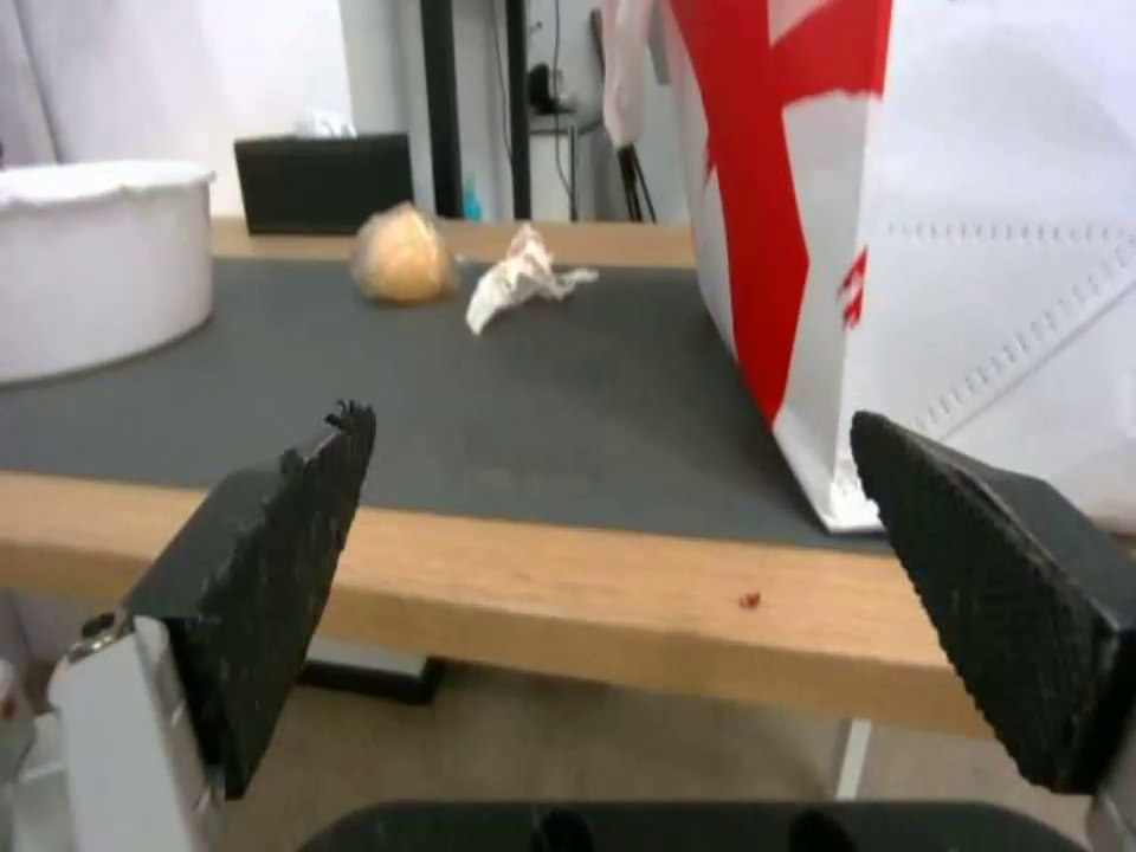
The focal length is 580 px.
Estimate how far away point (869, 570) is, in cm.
22.6
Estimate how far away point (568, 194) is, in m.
2.126
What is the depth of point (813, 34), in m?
0.216
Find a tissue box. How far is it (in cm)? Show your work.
Position in the image: (302, 185)
Edges: (241, 187), (410, 182)
Apparent span = √((410 − 241)² + (187 − 182)²) = 169 px
Actual span ≈ 23.3 cm
Distance from the camera = focal length × actual span ÷ apparent span = 580 × 23.3 ÷ 169 = 80.0 cm
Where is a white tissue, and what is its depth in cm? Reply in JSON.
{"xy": [522, 276], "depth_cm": 50.8}
